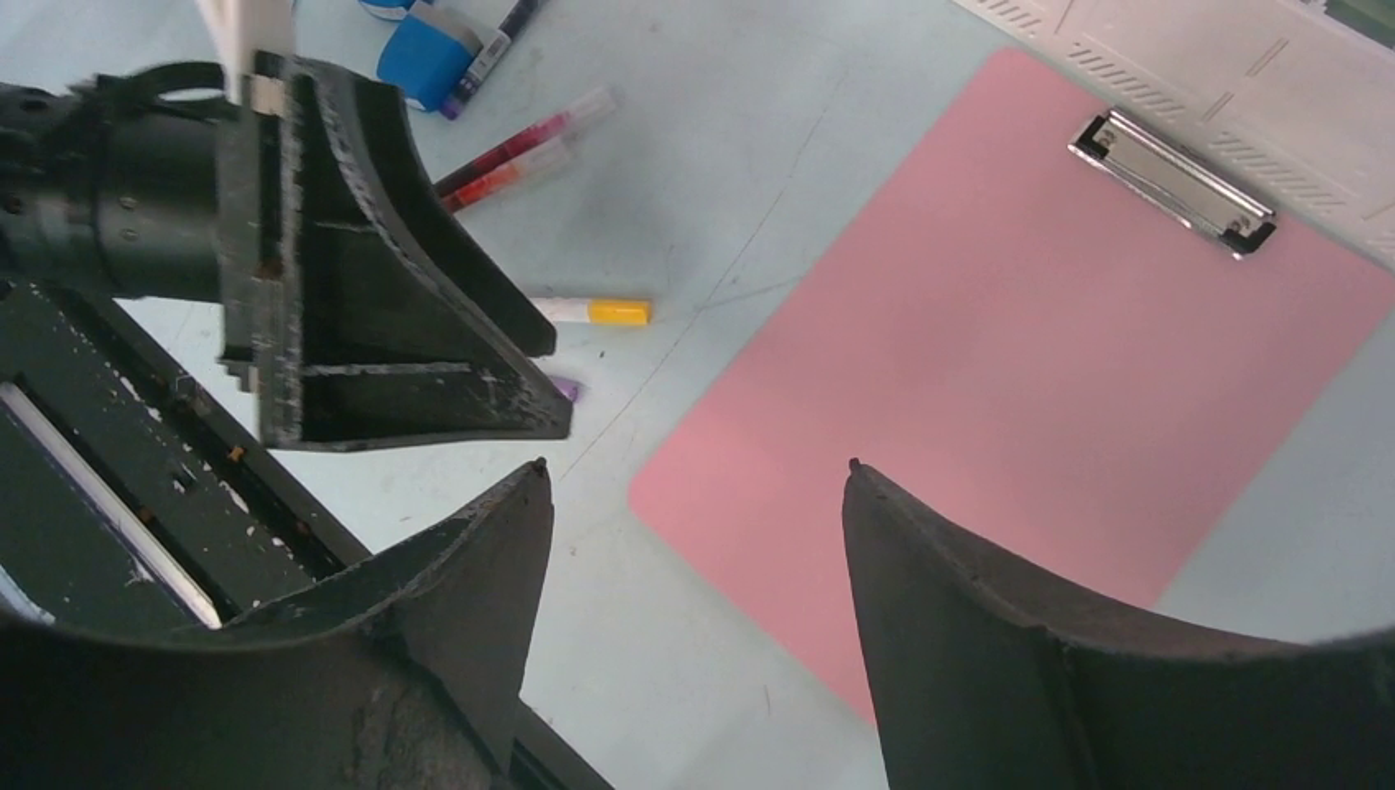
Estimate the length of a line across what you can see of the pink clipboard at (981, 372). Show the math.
Actual span: about 21.8 cm
Edge pixels: (833, 246), (1191, 551)
Span in the image = sqrt((1191 - 833)^2 + (551 - 246)^2) = 470 px
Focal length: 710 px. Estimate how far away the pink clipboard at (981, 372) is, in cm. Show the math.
Depth = focal length * actual span / span in the image = 710 * 21.8 / 470 = 32.9 cm
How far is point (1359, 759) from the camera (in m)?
0.037
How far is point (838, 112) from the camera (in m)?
0.377
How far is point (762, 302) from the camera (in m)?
0.365
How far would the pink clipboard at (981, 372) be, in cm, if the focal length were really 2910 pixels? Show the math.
Depth = focal length * actual span / span in the image = 2910 * 21.8 / 470 = 135.0 cm
